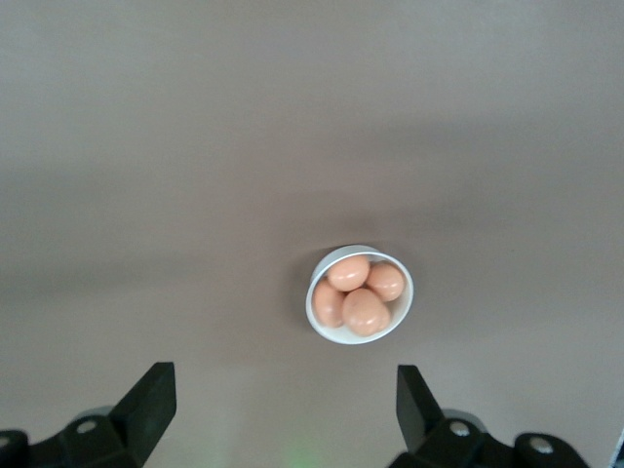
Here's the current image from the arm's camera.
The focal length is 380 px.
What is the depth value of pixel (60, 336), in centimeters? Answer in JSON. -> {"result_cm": 43.0}
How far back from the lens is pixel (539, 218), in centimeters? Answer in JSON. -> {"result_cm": 45.6}
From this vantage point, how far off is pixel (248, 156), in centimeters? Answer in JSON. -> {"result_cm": 38.0}
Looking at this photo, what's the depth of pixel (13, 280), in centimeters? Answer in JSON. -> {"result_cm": 39.6}
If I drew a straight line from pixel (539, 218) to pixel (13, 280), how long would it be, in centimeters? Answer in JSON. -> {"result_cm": 60.1}
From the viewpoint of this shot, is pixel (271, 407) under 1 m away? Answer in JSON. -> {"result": true}
